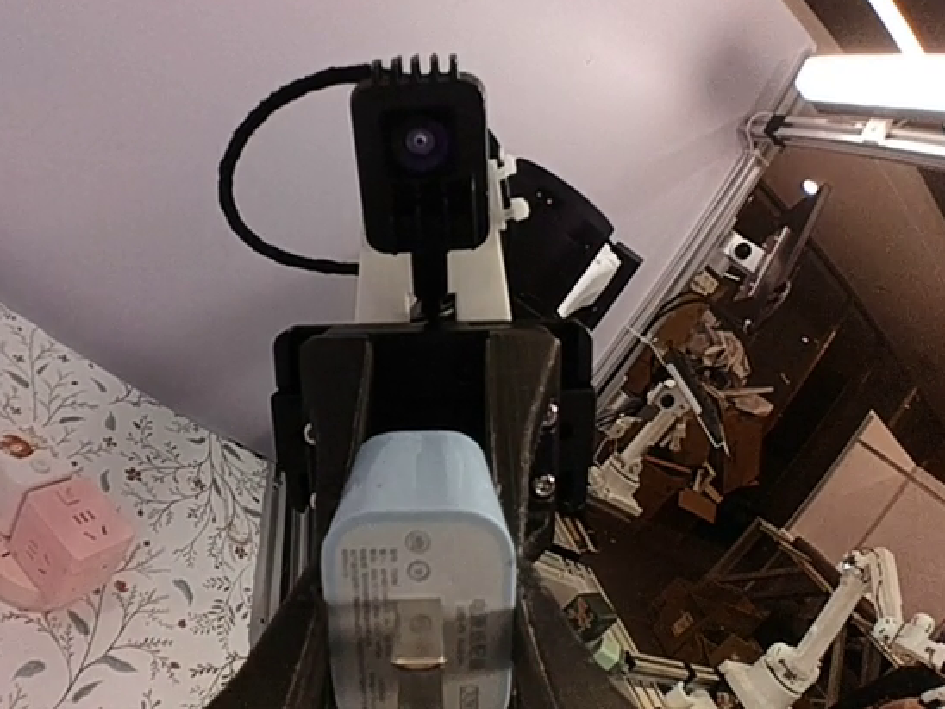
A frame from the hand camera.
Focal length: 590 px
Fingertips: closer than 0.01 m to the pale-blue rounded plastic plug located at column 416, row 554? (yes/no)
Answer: No
